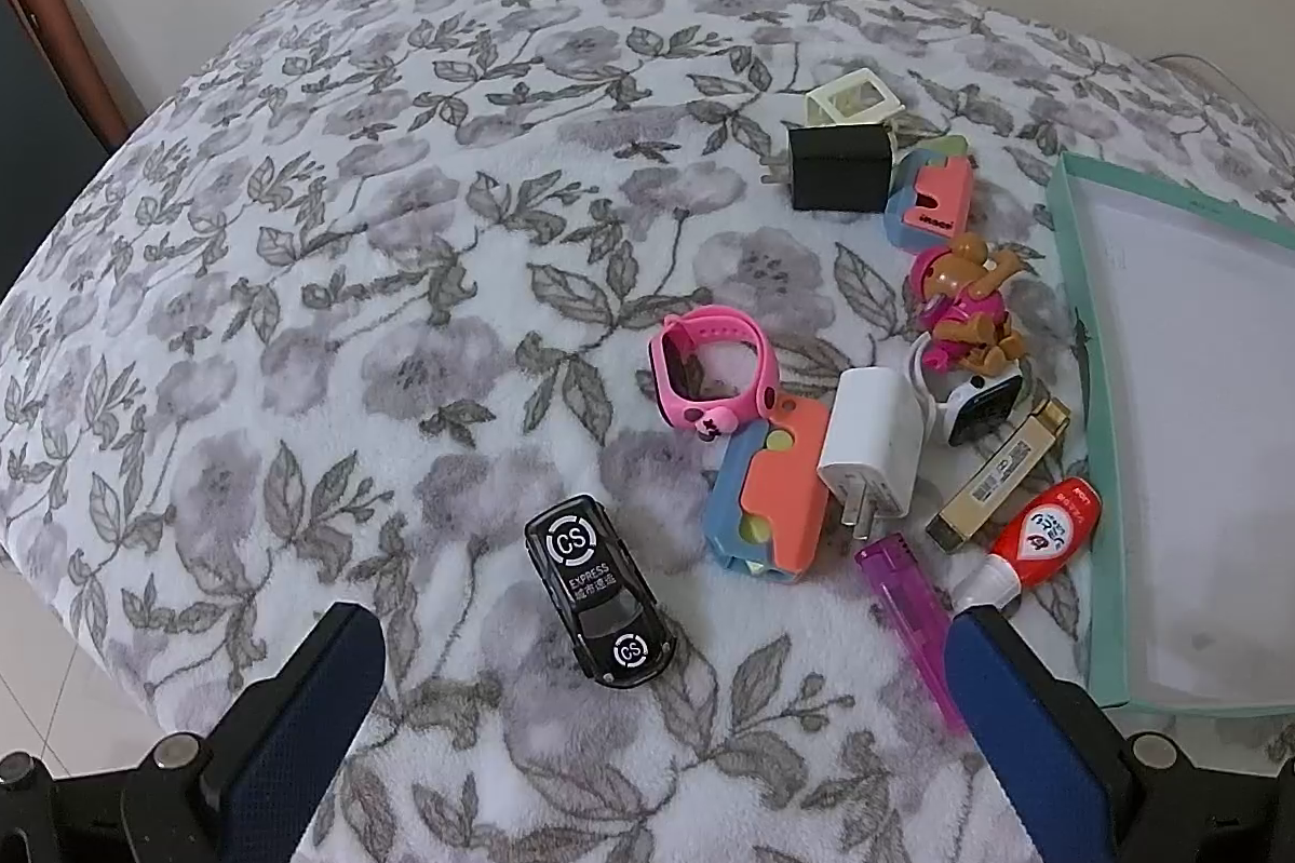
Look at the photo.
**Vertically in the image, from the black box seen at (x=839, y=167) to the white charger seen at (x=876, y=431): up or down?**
down

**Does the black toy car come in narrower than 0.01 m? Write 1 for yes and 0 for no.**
0

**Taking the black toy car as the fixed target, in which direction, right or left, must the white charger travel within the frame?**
left

